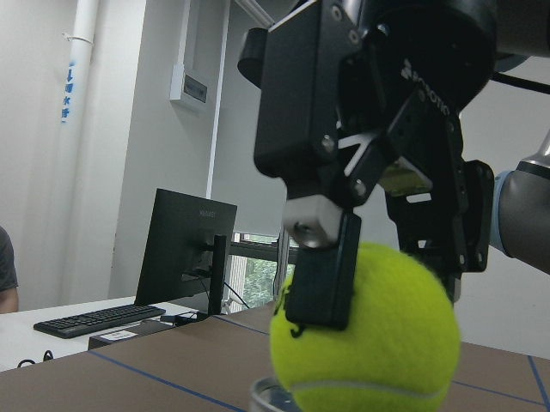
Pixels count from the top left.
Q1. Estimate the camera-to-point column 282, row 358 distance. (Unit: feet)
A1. Roughly 0.4 feet.

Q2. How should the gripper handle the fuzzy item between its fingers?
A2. Grip it firmly enough that it doesn't slip or roll away, but without crushing it.

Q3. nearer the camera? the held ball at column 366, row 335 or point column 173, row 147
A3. The held ball at column 366, row 335.

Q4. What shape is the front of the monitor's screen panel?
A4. It is a flat rectangle, seen at an angle.

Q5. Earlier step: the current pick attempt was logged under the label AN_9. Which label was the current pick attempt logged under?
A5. It was logged under the label AN_9.

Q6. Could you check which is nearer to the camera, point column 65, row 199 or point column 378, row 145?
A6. Point column 378, row 145.

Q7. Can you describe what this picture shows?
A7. A black robot gripper is holding a yellow-green tennis ball above a brown surface marked with blue lines, with a monitor and keyboard on a white desk behind it.

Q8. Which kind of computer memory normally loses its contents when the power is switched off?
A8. RAM

